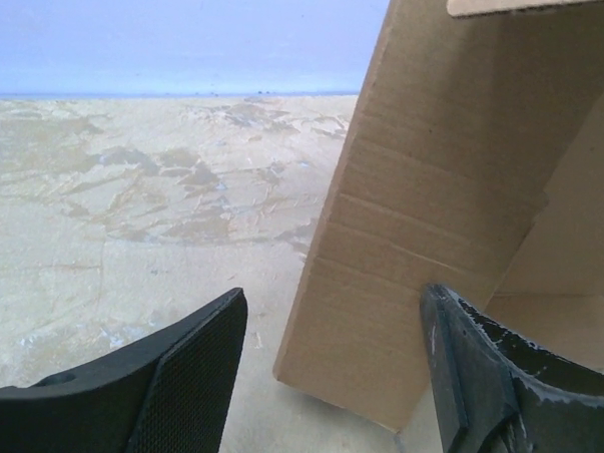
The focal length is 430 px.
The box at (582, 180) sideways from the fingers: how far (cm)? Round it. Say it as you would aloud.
right: fourteen centimetres

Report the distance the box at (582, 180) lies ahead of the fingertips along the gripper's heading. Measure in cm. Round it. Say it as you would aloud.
eleven centimetres

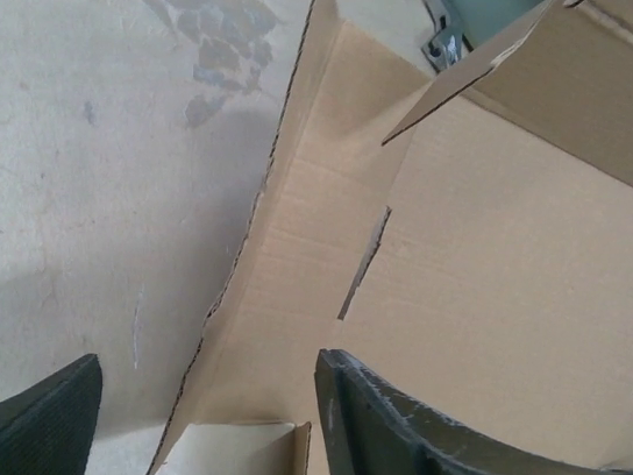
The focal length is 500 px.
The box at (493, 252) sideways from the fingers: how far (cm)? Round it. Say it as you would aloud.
right: fourteen centimetres

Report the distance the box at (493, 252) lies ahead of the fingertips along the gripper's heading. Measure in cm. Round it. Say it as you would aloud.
ten centimetres

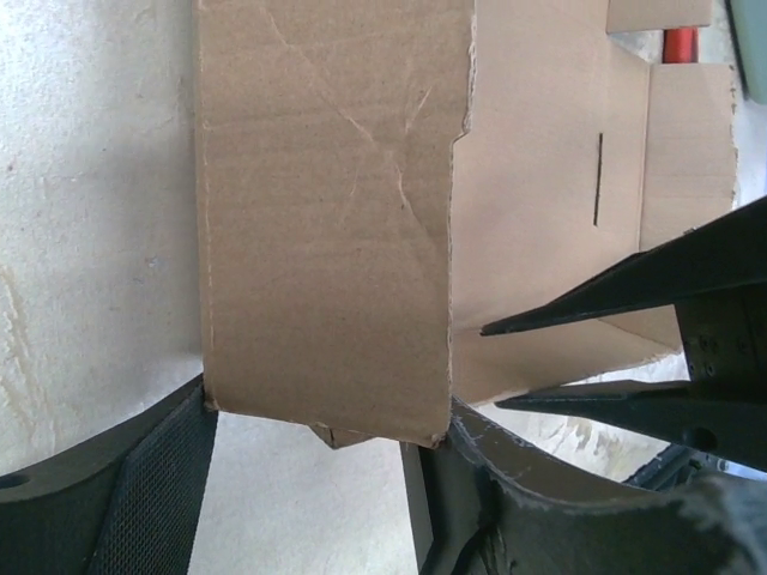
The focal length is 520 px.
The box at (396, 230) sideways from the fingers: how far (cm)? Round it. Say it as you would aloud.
right: two centimetres

